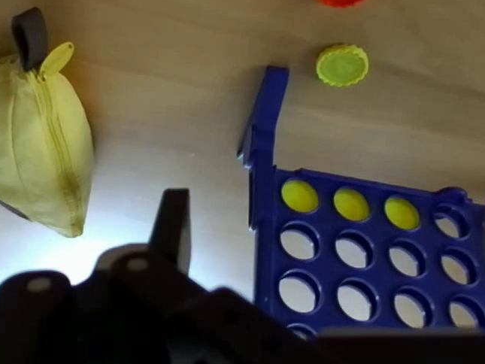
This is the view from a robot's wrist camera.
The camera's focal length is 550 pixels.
Measured from the camera, the yellow disc @ (342,60) is 34 cm away.
The depth at the yellow pouch is 34 cm.
To grasp the yellow disc @ (342,60), the gripper must open about 3 cm.
